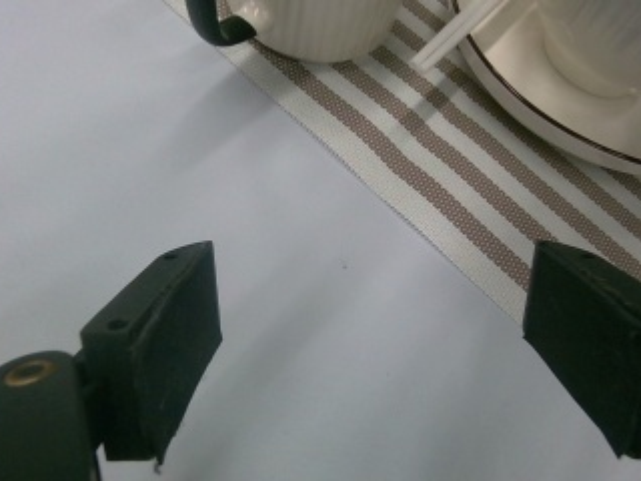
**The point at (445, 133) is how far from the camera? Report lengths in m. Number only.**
0.210

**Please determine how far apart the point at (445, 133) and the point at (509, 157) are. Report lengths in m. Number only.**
0.034

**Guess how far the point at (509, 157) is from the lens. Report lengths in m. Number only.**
0.212

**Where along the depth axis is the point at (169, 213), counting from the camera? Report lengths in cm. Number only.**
16.9

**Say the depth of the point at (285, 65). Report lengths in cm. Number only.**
20.9

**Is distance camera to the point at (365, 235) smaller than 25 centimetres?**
Yes.

